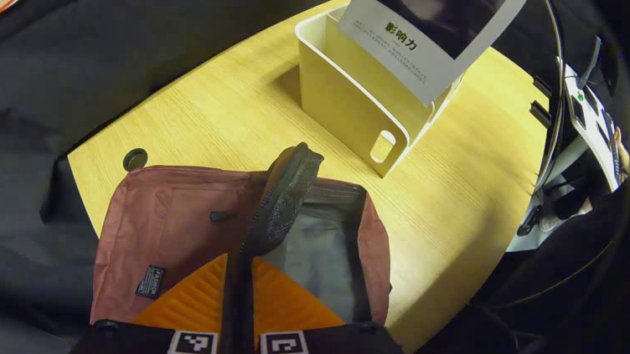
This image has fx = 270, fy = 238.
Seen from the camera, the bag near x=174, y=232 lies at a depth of 30 cm.
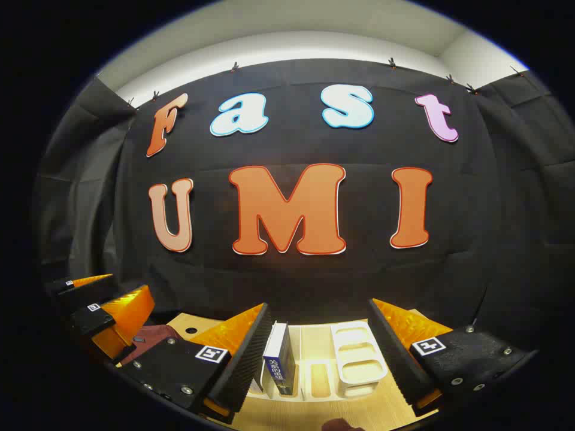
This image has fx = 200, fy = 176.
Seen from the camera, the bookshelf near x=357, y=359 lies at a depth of 29 cm.
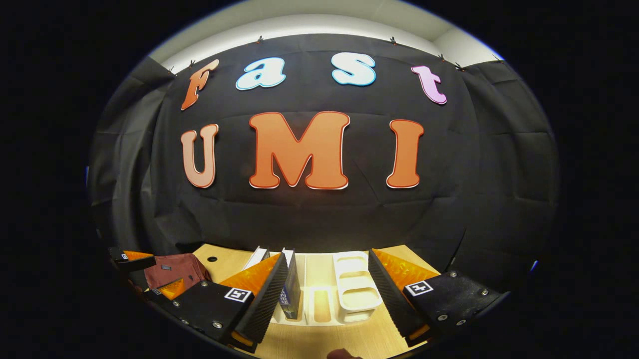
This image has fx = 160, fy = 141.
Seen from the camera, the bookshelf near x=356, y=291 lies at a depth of 30 cm.
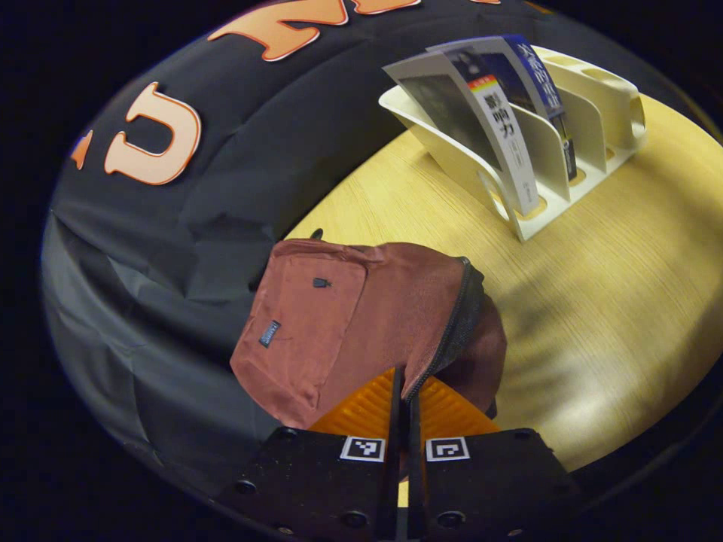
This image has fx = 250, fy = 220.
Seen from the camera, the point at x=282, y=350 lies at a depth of 33 cm.
